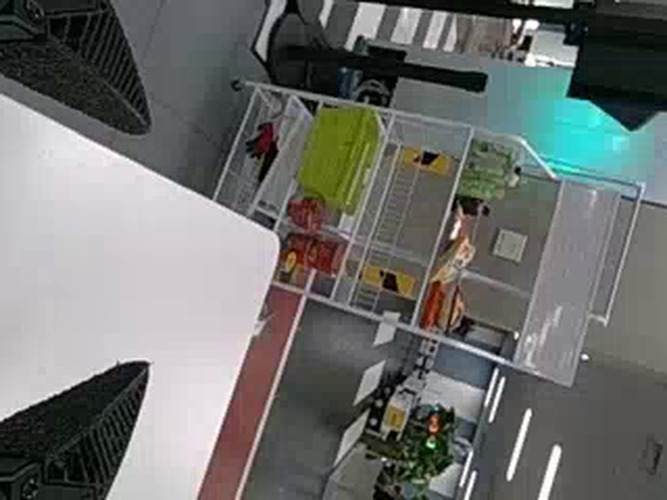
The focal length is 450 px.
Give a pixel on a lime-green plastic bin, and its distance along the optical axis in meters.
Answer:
(338, 157), 1.579 meters

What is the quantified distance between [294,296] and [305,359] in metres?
0.88

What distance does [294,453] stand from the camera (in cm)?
429.8

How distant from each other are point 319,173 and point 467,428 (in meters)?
9.81

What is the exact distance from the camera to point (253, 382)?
2.83 m

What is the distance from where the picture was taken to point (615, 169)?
2.04m

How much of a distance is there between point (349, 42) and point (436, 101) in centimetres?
62.4

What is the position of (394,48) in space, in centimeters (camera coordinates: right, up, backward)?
(32.9, 107.8, -240.8)

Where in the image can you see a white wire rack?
(567,278)

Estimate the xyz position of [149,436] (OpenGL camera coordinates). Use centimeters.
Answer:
(-18.2, -18.5, -44.3)

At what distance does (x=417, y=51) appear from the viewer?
2353 mm

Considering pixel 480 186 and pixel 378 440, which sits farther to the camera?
pixel 378 440

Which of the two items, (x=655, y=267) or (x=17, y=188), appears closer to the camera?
(x=17, y=188)

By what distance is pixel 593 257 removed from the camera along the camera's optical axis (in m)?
1.61

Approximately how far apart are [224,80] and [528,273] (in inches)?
60.16

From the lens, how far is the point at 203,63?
152.7 centimetres

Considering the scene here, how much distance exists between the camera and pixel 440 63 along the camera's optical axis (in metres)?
2.32

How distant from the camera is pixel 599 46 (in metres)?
1.47

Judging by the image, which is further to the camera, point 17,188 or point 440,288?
point 440,288
